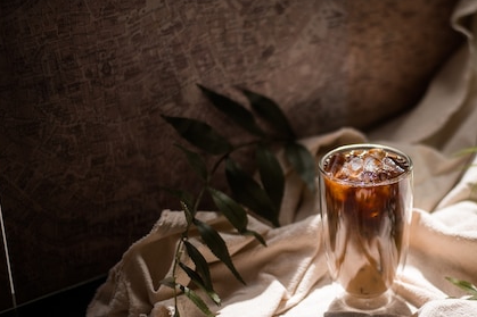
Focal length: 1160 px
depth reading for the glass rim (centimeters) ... 103.0
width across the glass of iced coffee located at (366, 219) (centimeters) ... 7.6
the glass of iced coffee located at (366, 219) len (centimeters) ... 14.0
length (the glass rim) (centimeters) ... 8.4
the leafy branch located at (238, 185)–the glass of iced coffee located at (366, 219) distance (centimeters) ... 15.3
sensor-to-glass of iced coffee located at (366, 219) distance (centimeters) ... 98.1
